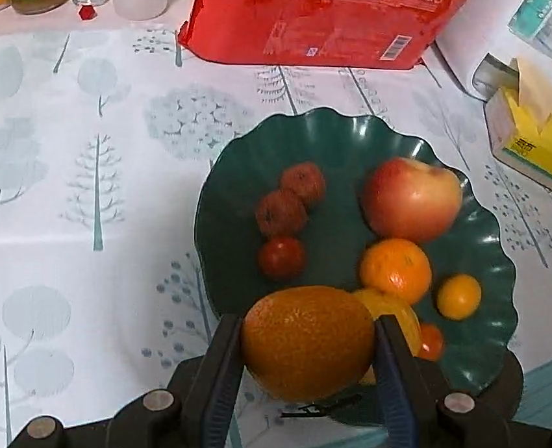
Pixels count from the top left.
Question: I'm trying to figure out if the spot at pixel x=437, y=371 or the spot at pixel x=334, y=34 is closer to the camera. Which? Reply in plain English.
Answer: Weighing the spot at pixel x=437, y=371 against the spot at pixel x=334, y=34 for camera distance, the nearer is the spot at pixel x=437, y=371.

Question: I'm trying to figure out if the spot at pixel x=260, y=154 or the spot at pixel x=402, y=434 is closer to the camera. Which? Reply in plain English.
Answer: Weighing the spot at pixel x=260, y=154 against the spot at pixel x=402, y=434 for camera distance, the nearer is the spot at pixel x=402, y=434.

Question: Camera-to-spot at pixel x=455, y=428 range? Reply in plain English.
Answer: The camera's distance to the spot at pixel x=455, y=428 comes out to 67 mm.

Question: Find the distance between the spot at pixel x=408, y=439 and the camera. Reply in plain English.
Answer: The distance from the camera to the spot at pixel x=408, y=439 is 71 mm.

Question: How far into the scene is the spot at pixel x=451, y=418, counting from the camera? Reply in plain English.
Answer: Seen from the camera, the spot at pixel x=451, y=418 lies at a depth of 68 mm.

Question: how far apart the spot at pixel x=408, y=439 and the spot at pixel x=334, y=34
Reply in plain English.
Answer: Between the spot at pixel x=408, y=439 and the spot at pixel x=334, y=34, the distance is 361 mm.

